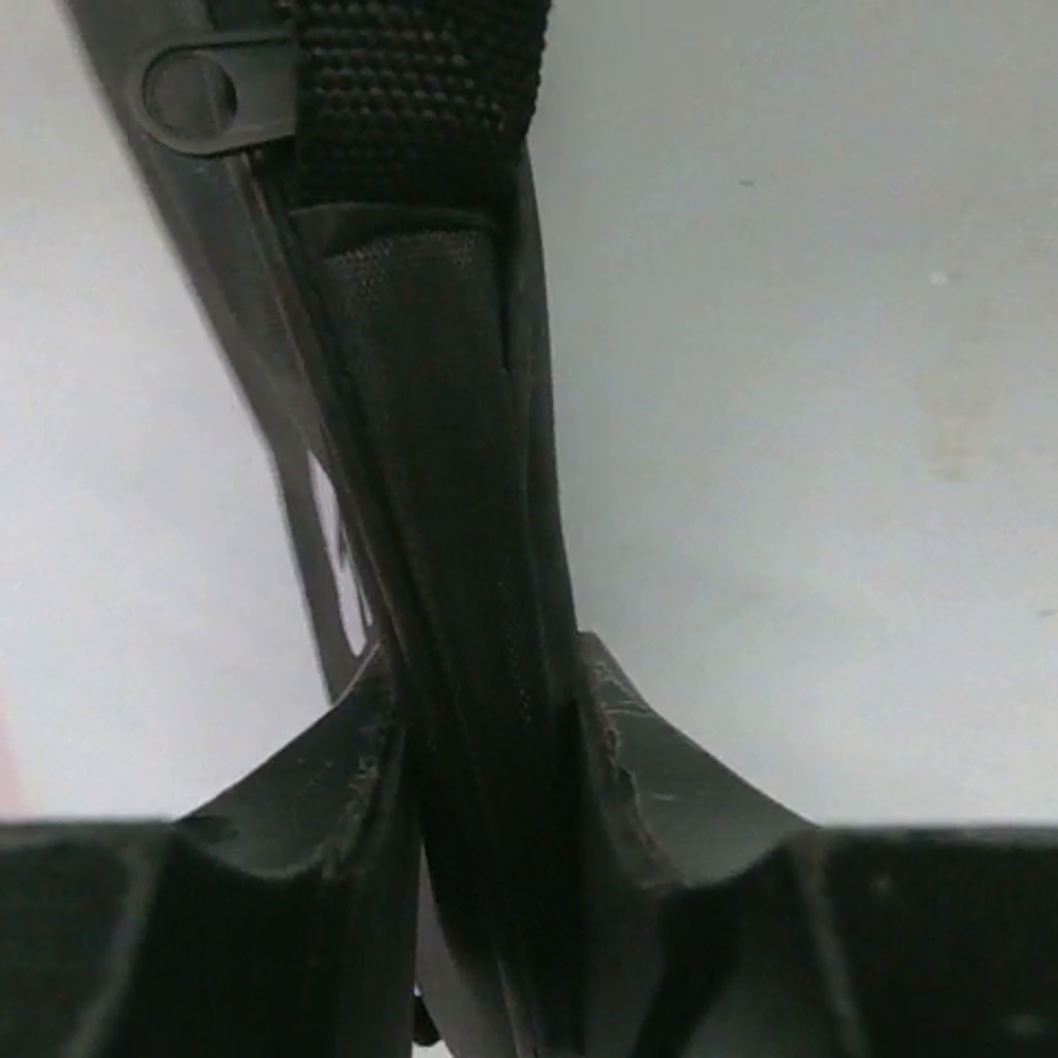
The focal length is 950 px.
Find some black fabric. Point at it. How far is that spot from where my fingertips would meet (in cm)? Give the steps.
Where the fingertips would meet: at (506, 644), depth ≈ 14.9 cm
Black fabric: at (422, 67), depth ≈ 9.6 cm
Forward = object depth − fingertip depth = 9.6 − 14.9 = -5.3 cm
Right of the fingertips ≈ -0.8 cm
Down from the fingertips ≈ -6.5 cm
Distance = √(forward² + right² + down²) = √((-5.3)² + (-0.8)² + (-6.5)²) = 8.4 cm
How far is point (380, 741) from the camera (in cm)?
9.7
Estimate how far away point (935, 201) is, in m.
0.174
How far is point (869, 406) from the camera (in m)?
0.193
